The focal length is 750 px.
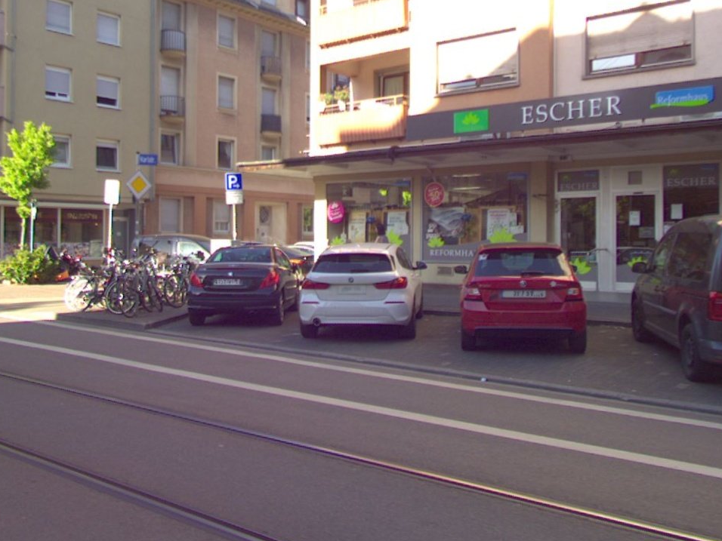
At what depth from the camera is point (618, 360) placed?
9951mm

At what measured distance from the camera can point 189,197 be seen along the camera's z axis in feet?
121

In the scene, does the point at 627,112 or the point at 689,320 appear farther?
the point at 627,112

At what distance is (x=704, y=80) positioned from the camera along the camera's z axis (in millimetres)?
13828

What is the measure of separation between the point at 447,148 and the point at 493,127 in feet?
3.84

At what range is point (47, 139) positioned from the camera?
86.5 feet

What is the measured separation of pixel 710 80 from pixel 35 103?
25.1m

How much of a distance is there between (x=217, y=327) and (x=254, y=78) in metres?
29.4

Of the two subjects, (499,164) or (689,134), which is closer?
(689,134)

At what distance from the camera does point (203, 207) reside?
37633 millimetres

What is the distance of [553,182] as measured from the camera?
58.2ft

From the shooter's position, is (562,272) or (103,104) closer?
(562,272)

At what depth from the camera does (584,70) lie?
1716 centimetres

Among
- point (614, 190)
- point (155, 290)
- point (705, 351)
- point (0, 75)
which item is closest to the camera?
point (705, 351)

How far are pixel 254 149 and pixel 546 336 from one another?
107 feet

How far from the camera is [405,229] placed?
791 inches

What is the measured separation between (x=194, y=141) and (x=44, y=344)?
2733 centimetres

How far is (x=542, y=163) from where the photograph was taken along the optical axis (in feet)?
57.7

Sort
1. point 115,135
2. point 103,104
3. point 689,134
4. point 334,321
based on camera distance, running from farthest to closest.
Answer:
point 103,104 → point 115,135 → point 689,134 → point 334,321

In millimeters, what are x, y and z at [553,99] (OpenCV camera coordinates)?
(4449, -3876, 17627)

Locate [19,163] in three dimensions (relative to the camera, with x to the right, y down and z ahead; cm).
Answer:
(-1258, -381, 2673)

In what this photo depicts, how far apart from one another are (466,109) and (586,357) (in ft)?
32.4

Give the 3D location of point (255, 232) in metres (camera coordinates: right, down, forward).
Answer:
(-5.84, -2.02, 41.10)
